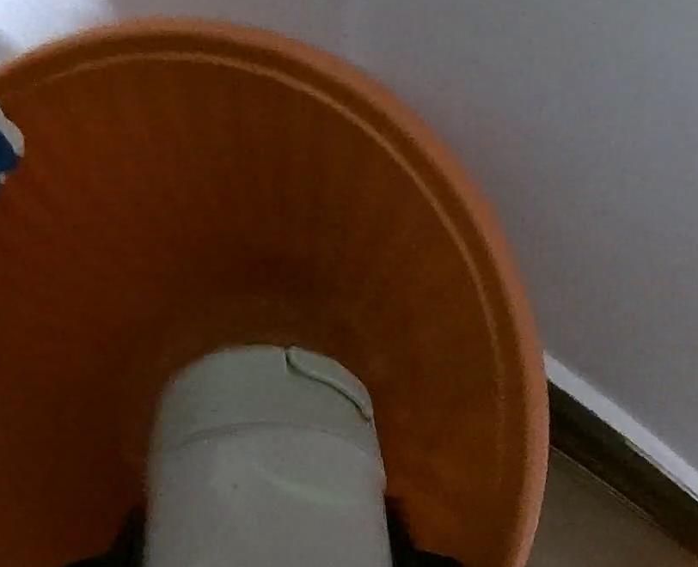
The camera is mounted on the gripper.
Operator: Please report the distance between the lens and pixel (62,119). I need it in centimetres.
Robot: 14.8 centimetres
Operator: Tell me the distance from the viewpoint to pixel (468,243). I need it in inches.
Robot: 5.0 inches
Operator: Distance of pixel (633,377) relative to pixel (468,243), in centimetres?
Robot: 14.2 centimetres
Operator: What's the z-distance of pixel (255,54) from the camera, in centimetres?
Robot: 13.0 centimetres
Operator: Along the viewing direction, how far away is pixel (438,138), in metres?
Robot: 0.126 metres
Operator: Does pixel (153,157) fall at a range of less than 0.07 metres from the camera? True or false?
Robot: False
